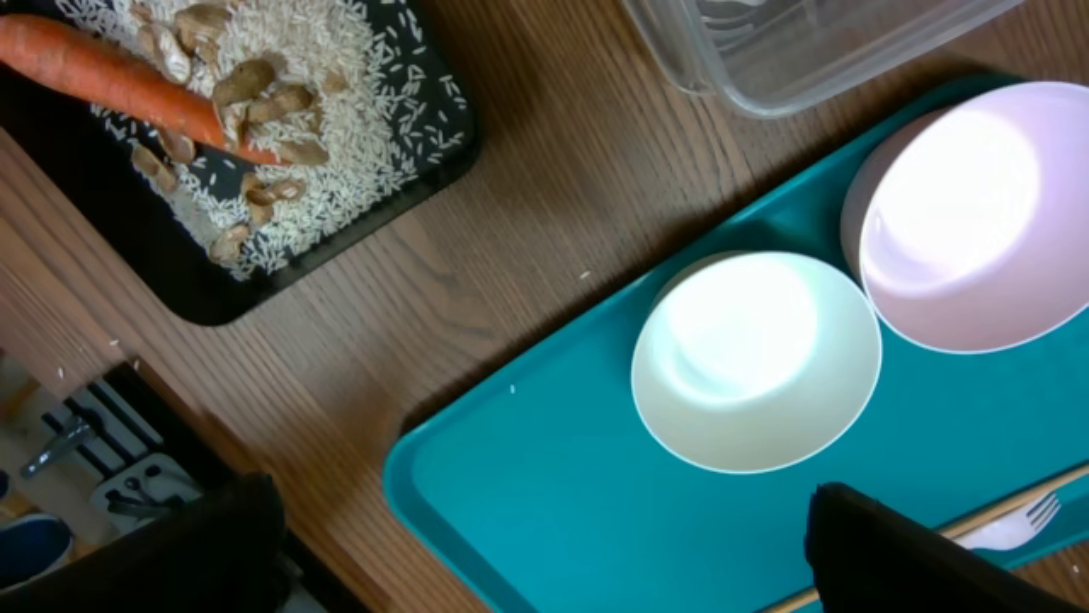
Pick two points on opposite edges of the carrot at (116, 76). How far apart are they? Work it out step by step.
Actual span ≈ 2.7 cm
Edges: (105, 106), (127, 52)
Span in the image = √((127 - 105)² + (106 - 52)²) = 58 px
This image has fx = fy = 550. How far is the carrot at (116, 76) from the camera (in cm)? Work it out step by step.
Depth = focal length · actual span / span in the image = 550 · 2.7 / 58 = 25.6 cm
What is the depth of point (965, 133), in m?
0.265
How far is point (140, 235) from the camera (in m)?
0.288
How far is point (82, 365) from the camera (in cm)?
33.1
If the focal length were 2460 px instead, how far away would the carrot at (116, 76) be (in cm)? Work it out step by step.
Depth = focal length · actual span / span in the image = 2460 · 2.7 / 58 = 114.5 cm
